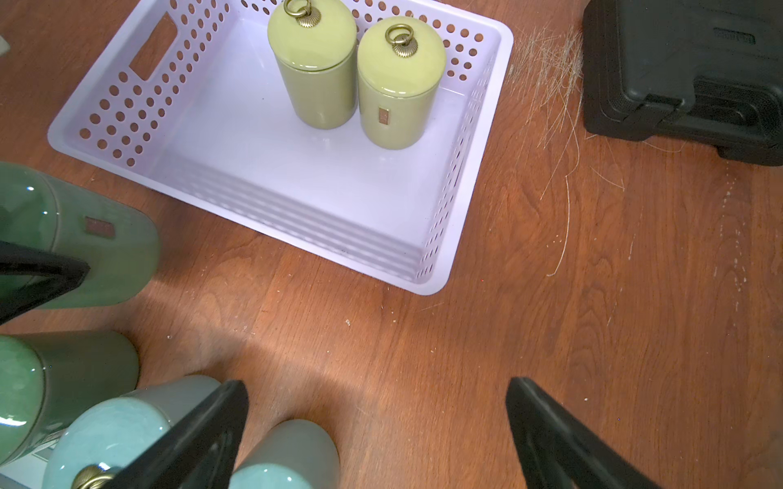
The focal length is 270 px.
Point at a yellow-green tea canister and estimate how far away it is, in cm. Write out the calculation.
Position in the image: (401, 46)
Edges: (358, 82), (439, 82)
Span in the image = 439 - 358 = 81 px
Physical span ≈ 6.9 cm
Distance = focal length × physical span / span in the image = 270 × 6.9 / 81 = 23.0 cm
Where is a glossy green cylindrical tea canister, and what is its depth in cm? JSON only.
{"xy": [66, 371], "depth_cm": 19.3}
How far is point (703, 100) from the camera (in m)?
0.273
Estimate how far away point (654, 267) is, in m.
0.290
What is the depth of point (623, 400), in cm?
25.9
